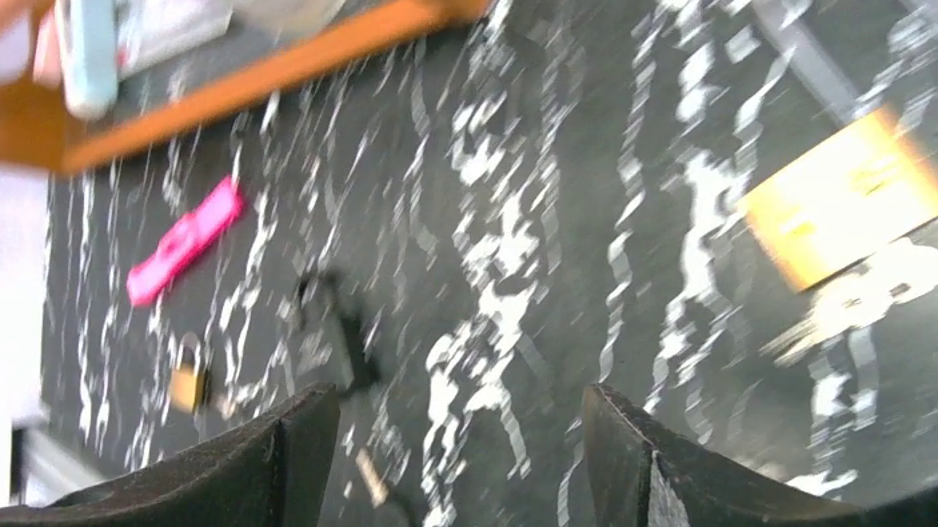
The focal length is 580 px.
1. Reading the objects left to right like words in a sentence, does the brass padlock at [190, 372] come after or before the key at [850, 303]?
Before
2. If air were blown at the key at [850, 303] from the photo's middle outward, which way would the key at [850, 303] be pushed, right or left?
Right
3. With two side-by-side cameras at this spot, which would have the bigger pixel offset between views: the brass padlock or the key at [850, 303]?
The key
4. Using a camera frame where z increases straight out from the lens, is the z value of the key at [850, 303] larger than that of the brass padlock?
No
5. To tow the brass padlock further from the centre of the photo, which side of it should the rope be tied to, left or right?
Left
